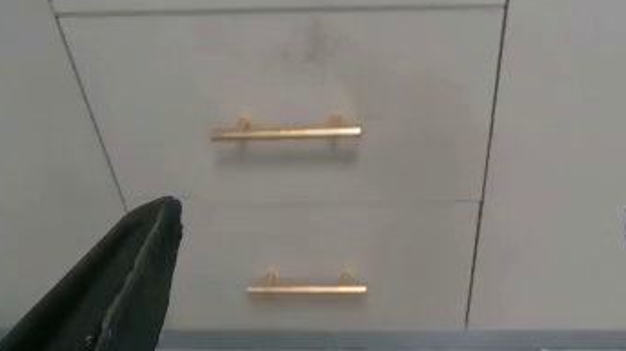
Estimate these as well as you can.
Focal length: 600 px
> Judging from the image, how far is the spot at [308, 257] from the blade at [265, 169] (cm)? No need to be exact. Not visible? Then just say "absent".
absent
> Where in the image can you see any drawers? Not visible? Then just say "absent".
[286, 82]
